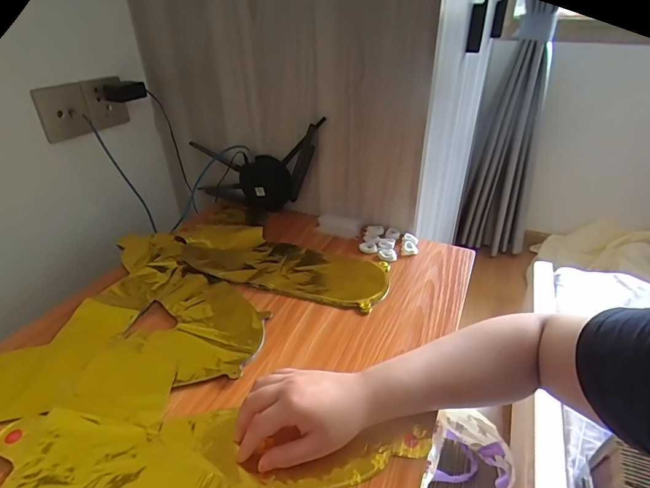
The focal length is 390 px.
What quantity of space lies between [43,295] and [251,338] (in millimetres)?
484

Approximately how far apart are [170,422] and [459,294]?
43.4cm

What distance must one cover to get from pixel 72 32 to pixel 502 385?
101.4 cm

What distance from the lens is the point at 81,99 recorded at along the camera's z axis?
2.297 feet

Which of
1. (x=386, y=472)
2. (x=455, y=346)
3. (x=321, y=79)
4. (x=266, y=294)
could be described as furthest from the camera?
(x=321, y=79)

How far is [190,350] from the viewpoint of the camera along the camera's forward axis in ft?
1.643

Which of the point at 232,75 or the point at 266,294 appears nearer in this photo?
the point at 266,294

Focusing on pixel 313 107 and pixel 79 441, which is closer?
pixel 79 441

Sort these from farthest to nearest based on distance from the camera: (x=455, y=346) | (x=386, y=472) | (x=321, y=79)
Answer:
(x=321, y=79), (x=455, y=346), (x=386, y=472)

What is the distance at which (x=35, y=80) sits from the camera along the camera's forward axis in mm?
862

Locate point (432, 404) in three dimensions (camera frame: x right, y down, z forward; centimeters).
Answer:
(11.2, 16.7, 40.2)

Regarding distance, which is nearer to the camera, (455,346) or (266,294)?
(455,346)

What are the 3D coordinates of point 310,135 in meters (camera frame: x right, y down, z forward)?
(-0.026, -0.195, 0.692)

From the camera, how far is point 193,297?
593 millimetres

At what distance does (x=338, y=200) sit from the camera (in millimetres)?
780

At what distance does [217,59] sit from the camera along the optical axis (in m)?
0.715

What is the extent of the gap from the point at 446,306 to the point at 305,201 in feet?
1.189

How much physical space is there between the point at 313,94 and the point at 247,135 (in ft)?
0.560

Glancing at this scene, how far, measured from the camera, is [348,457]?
394mm

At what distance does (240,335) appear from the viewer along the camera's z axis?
1.717 ft

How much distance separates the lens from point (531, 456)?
88.8 cm

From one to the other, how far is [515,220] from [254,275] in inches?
70.97

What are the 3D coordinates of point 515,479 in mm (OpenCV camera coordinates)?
(414, 513, 840)
